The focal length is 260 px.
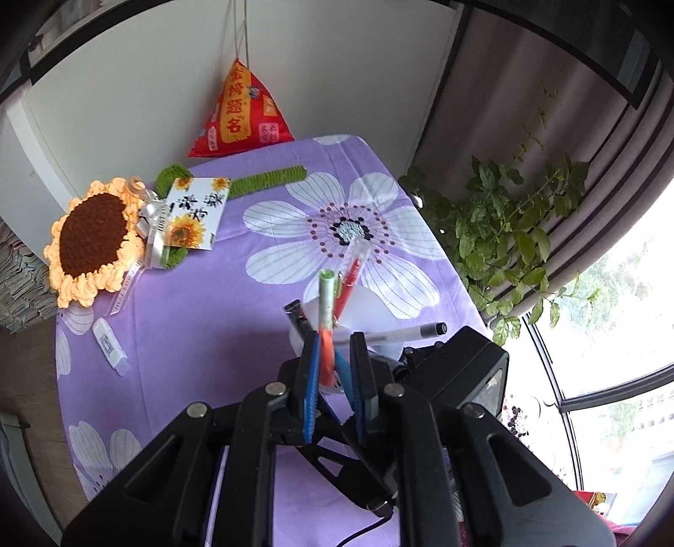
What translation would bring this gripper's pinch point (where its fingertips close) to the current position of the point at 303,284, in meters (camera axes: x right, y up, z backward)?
(-0.038, 0.025, -0.146)

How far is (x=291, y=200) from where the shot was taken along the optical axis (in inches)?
12.92

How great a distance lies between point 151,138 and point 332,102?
0.444 m

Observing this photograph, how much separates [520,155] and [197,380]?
621 millimetres

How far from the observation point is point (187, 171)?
32.5cm

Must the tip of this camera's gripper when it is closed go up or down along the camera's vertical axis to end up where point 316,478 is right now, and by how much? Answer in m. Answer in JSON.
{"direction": "down", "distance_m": 0.153}

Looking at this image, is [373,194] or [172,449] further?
[373,194]

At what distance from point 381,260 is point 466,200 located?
1.039 feet

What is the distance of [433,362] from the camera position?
10.2 centimetres

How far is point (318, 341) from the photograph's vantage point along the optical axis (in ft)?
0.359

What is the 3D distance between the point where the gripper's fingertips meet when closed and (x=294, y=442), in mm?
67

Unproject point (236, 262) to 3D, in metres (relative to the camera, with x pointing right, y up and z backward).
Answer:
(-0.116, 0.014, -0.279)

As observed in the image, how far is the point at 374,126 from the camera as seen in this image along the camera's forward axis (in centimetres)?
65.4

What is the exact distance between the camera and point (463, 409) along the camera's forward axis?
67 mm

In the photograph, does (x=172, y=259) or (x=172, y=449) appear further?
(x=172, y=259)

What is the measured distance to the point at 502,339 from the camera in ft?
1.458

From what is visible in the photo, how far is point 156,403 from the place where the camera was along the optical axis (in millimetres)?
193

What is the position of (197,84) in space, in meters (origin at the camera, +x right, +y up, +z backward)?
(-0.287, 0.386, -0.357)

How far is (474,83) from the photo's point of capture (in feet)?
1.655

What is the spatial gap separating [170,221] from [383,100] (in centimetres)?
61.3

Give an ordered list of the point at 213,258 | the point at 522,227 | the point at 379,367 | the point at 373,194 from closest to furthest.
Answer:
1. the point at 379,367
2. the point at 213,258
3. the point at 373,194
4. the point at 522,227

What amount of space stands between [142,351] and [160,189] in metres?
0.214

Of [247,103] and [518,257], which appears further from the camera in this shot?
[518,257]

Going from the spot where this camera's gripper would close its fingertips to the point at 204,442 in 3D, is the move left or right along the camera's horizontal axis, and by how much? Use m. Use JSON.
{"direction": "left", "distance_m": 0.038}

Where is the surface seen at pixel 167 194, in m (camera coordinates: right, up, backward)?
(-0.232, 0.110, -0.282)

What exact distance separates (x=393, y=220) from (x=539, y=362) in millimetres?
1050

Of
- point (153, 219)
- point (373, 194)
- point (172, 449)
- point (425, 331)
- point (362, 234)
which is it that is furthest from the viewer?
point (373, 194)
